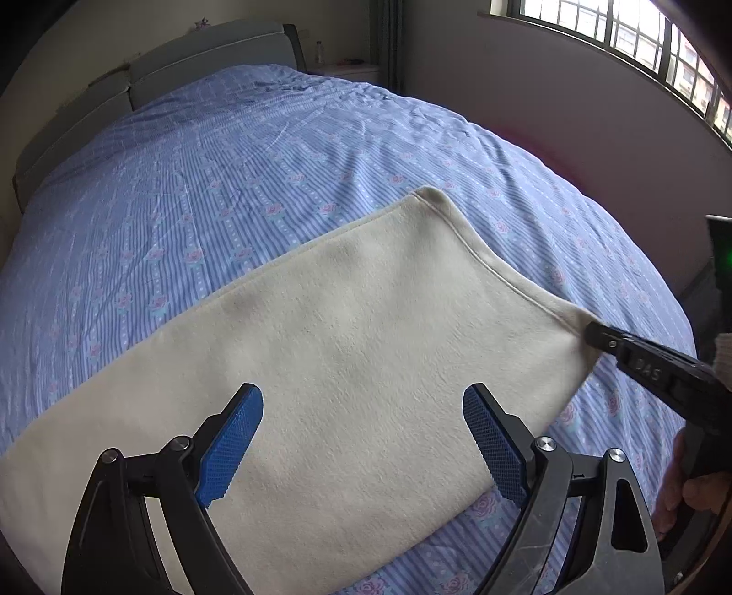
what's the real distance the spot at (384, 327) to the spot at (211, 490)
Tell me briefly.
Answer: Estimated: 18.0 centimetres.
Say which is nearer to the lens: the spot at (370, 391) or the spot at (304, 86). Tell me briefly.
Answer: The spot at (370, 391).
Any idea how far the spot at (226, 96) is from the spot at (370, 391)? Answer in a sentence.
Answer: That's roughly 110.2 centimetres.
If I'm looking through this camera, how far away is the spot at (211, 490)? Tell me briefly.
Answer: Roughly 6.0 centimetres from the viewpoint.
what's the real distance the spot at (314, 190) to the spot at (534, 208)
Tell me briefly.
Answer: Roughly 29.2 centimetres in a straight line.
Report the depth value at the spot at (384, 327). Answer in a sentence.
Answer: I'd say 22.5 centimetres.
